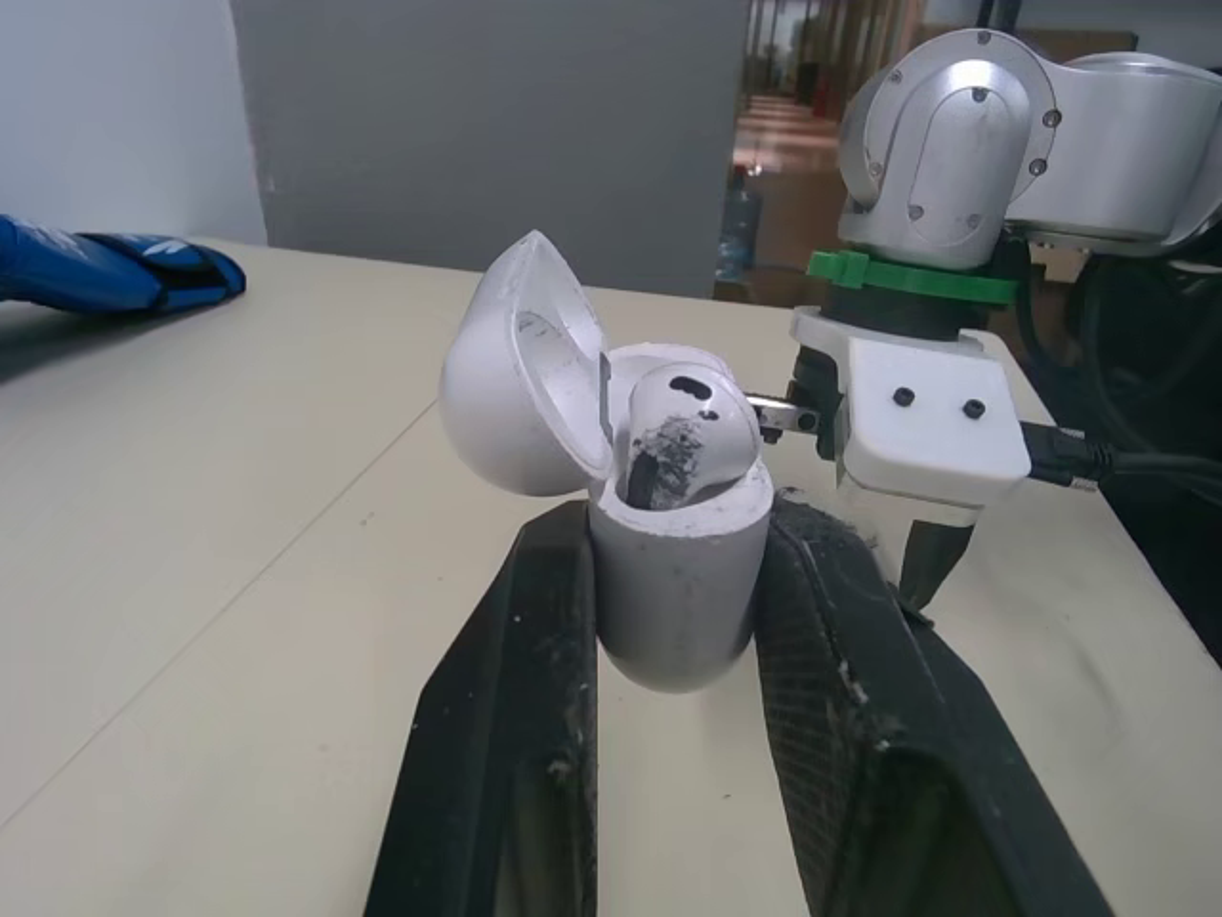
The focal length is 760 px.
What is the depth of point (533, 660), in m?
0.07
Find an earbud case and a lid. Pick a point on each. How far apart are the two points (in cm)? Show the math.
Earbud case: at (671, 581), depth ≈ 7.8 cm
Lid: at (512, 375), depth ≈ 7.6 cm
Gap across the image ≈ 2.6 cm
Depth gap = 7.8 - 7.6 = 0.2 cm
Distance = √(gap across the image² + depth gap²) = √(2.6² + 0.2²) = 2.6 cm
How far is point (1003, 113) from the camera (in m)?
0.22
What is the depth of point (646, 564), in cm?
7.7
